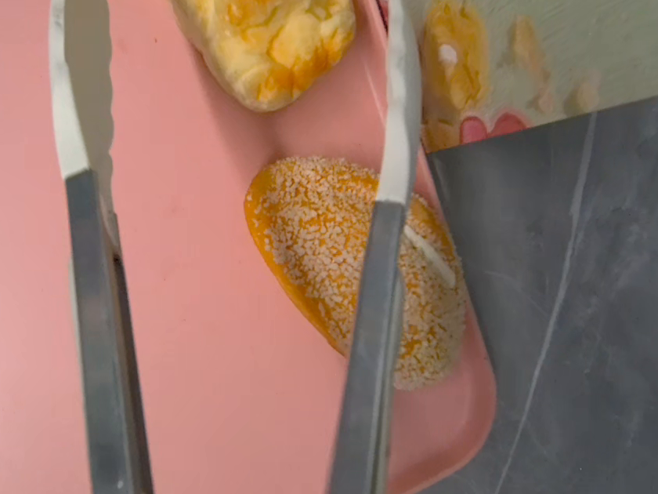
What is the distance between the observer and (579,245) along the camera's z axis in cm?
29.9

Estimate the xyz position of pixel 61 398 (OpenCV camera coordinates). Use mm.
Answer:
(-116, 62, 211)

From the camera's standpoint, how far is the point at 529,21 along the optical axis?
177mm

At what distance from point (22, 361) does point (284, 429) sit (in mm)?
122

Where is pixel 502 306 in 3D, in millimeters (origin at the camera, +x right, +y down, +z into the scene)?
(84, 29, 286)

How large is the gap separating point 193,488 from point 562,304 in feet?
0.672

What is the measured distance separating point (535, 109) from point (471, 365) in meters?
0.128

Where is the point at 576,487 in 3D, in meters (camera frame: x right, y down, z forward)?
(0.128, 0.122, 0.307)

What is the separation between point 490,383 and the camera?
0.882ft

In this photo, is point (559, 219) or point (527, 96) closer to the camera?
point (527, 96)

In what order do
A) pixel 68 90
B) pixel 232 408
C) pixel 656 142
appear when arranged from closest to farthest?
pixel 68 90, pixel 232 408, pixel 656 142

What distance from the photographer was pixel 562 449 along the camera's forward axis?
0.993 feet

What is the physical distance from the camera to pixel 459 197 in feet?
0.900

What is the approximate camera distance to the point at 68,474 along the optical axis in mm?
213

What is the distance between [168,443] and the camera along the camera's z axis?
0.227 meters

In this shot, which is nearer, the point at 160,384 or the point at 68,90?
the point at 68,90

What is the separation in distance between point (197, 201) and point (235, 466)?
0.381 feet

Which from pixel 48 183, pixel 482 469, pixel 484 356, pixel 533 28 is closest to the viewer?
pixel 533 28

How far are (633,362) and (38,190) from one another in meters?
0.311

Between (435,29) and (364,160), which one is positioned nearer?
(435,29)

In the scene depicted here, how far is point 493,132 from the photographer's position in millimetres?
208

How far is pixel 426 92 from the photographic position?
23.8cm

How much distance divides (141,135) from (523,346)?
21.2cm
